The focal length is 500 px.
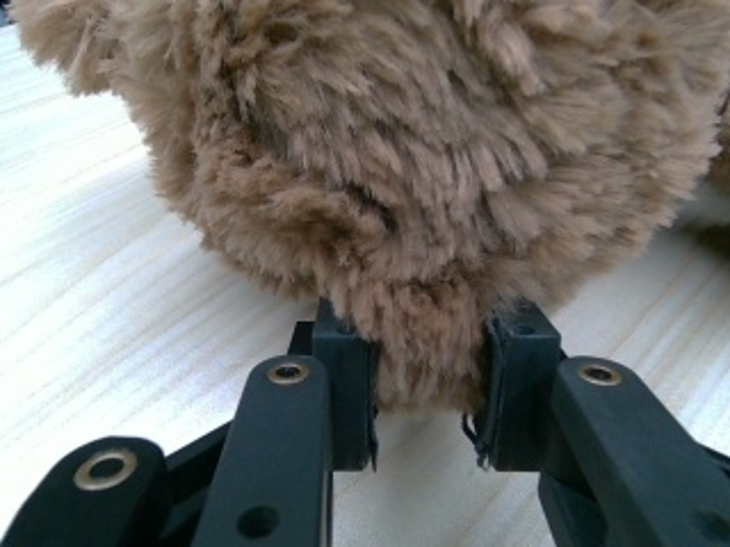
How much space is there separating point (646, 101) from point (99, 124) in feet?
0.74

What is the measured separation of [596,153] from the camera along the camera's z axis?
0.255ft

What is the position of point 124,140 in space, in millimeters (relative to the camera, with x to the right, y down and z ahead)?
(-104, -58, 215)

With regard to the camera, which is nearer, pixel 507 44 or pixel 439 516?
pixel 507 44

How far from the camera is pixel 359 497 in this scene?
0.371ft

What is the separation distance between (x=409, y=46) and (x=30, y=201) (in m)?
0.18

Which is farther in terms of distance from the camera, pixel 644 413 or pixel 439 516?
pixel 439 516

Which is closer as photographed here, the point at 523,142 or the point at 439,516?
the point at 523,142

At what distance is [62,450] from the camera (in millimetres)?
124

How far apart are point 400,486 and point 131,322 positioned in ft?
0.30

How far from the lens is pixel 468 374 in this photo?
86 mm

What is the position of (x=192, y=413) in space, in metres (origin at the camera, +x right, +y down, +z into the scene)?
(-0.045, 0.036, 0.129)

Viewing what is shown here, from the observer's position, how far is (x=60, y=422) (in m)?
0.13

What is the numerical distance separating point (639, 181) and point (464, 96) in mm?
34

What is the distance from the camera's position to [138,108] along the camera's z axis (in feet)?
0.28

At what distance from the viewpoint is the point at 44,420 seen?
0.13 m

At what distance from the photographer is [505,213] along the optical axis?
78 millimetres

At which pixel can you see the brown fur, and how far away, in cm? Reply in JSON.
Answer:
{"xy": [425, 368], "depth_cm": 8.4}
